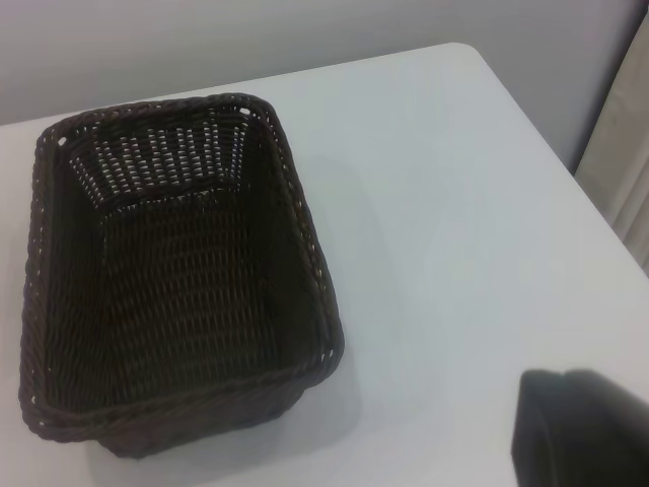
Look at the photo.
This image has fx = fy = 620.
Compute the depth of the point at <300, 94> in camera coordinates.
From the viewpoint of this photo, the point at <300, 94> is 72.9 cm away.
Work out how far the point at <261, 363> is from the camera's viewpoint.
The estimated depth of the point at <261, 363> from the camera is 47.1 cm.
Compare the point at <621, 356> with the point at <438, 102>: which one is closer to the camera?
Of the two, the point at <621, 356> and the point at <438, 102>, the one nearest the camera is the point at <621, 356>.
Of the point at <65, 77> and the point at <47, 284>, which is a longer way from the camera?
Measured from the camera, the farther of the point at <65, 77> and the point at <47, 284> is the point at <65, 77>.
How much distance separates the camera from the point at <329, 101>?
The camera sees the point at <329, 101> at a depth of 71.9 cm.
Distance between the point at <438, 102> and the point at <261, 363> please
The estimated distance from the point at <261, 363> to the point at <438, 102> is 39.5 cm.
